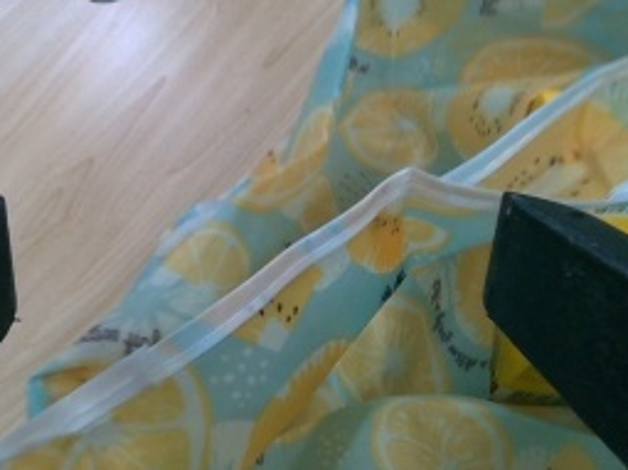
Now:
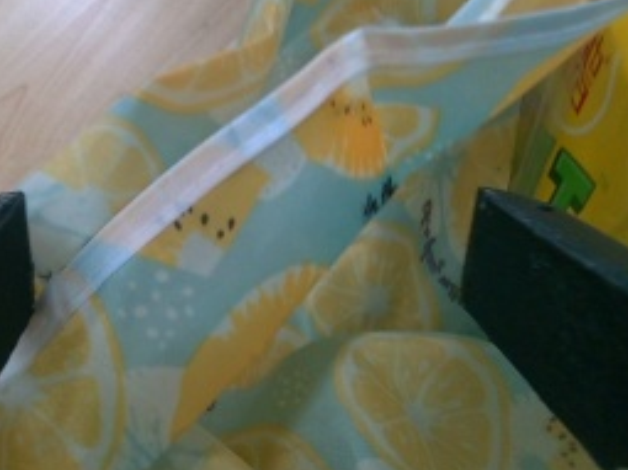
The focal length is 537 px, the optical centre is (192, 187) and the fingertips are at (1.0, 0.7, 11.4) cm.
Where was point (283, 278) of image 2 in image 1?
[324, 350]
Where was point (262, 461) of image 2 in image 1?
out of view
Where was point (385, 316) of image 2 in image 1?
[402, 375]
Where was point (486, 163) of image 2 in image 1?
[484, 257]
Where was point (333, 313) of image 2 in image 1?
[357, 371]
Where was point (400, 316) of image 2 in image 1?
[415, 376]
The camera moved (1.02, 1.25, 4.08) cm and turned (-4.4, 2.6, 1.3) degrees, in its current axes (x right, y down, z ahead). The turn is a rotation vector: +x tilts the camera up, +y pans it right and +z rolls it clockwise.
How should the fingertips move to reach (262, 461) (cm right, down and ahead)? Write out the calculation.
Match in image 1: out of view, so can't triangulate
Depth ≈ 15.2 cm
Right of the camera = (x - centre x) · depth / focal length = (262 - 192) · 15.2 / 537 = 2.0 cm
Down from the camera = (y - centre y) · depth / focal length = (461 - 187) · 15.2 / 537 = 7.8 cm
From the fingertips = (right, down, depth) - fingertips = (2.0, 7.8, 15.2) - (1.0, 0.7, 11.4) = (1.0, 7.1, 3.8) cm
Would closing now pinch that exact spot? no
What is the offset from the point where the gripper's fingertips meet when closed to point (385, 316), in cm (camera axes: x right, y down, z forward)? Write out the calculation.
Match in image 1: (402, 375)
Lens distortion: small
Without the rotation = (402, 375) rotated by (4.4, -2.6, -1.3) degrees = (374, 323)
Parallax in x = 374 - 385 = -11 px
Pixels from centre = 374 - 192 = 182 px
Depth = (focal length · move right - pixels from centre · move ahead) / parallax = (537 · 1.02 - 182 · 4.08) / (-11) = (547.74 - 742.56) / (-11) = -194.82 / (-11) = 17.7 cm
Right of the camera = (x - centre x) · depth / focal length = (385 - 192) · 17.7 / 537 = 6.4 cm
Down from the camera = (y - centre y) · depth / focal length = (316 - 187) · 17.7 / 537 = 4.3 cm
From the fingertips = (right, down, depth) - fingertips = (6.4, 4.3, 17.7) - (1.0, 0.7, 11.4) = (5.4, 3.6, 6.3) cm
Would closing now pinch that exact spot? no
